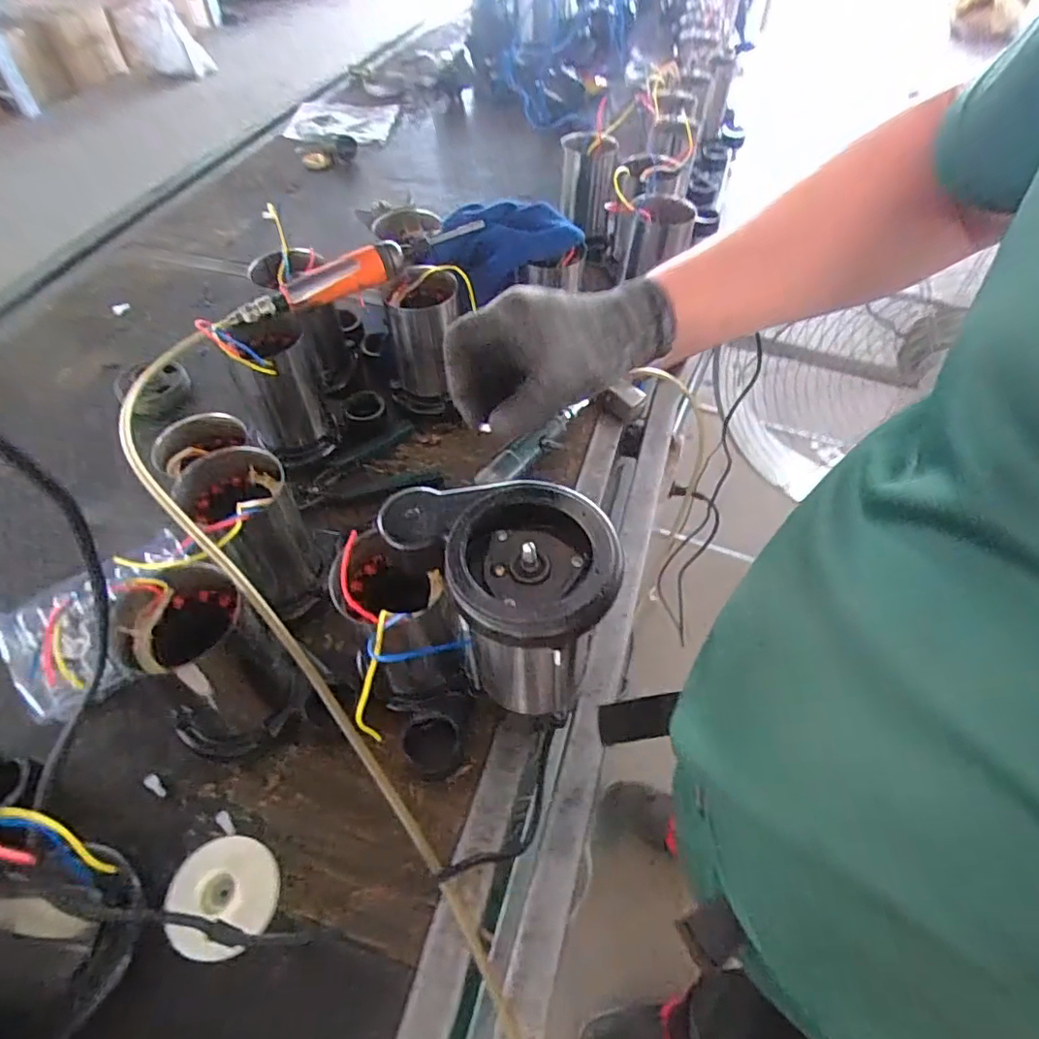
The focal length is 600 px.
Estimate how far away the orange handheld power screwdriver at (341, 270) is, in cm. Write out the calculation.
Edges: (231, 322), (483, 222)
True span across the line of sight ~ 31.3 cm
Span in the image = sqrt((483 - 231)**2 + (322 - 222)**2) = 271 px
Depth = focal length * true span / span in the image = 600 * 31.3 / 271 = 69.3 cm
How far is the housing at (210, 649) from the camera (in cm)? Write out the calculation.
Edges: (135, 577), (267, 745)
True span across the line of sight ~ 18.1 cm
Span in the image = sqrt((267 - 135)**2 + (745 - 577)**2) = 214 px
Depth = focal length * true span / span in the image = 600 * 18.1 / 214 = 50.7 cm
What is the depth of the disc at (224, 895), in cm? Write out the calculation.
Edges: (221, 837), (221, 961)
True span across the line of sight ~ 9.9 cm
Span in the image = 961 - 837 = 124 px
Depth = focal length * true span / span in the image = 600 * 9.9 / 124 = 47.9 cm
